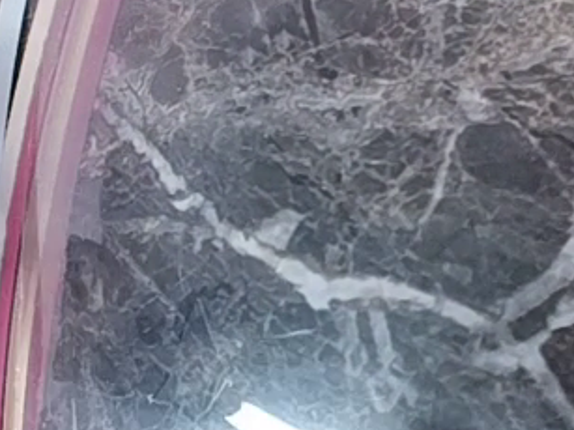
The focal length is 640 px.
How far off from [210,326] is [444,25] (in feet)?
0.288

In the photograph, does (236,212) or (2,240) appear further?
(2,240)

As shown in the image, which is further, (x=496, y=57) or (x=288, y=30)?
(x=288, y=30)

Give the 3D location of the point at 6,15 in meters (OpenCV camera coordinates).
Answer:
(-0.124, -0.088, 0.256)

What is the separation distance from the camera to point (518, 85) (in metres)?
0.108

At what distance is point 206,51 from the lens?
163mm

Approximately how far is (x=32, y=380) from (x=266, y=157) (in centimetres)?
12.7

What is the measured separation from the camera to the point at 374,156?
0.415ft

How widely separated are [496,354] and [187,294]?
8.2 centimetres

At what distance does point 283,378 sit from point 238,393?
0.049 ft

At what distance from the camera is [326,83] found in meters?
0.136

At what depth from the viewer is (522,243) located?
10.5 cm

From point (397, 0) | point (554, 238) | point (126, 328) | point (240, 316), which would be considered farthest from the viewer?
point (126, 328)

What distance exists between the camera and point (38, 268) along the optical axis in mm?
204

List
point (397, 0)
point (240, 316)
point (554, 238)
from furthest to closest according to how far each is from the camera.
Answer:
point (240, 316), point (397, 0), point (554, 238)

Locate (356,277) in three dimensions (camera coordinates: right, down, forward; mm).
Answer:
(14, 13, 127)

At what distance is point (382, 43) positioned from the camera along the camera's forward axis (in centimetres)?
12.8

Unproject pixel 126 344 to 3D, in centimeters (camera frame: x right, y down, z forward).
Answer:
(-4.6, 3.6, 17.6)

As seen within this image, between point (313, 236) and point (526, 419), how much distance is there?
58mm

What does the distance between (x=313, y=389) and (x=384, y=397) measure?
0.018 m

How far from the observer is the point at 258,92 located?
14.9 cm

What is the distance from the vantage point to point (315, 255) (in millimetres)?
134

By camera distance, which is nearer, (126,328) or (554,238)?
(554,238)
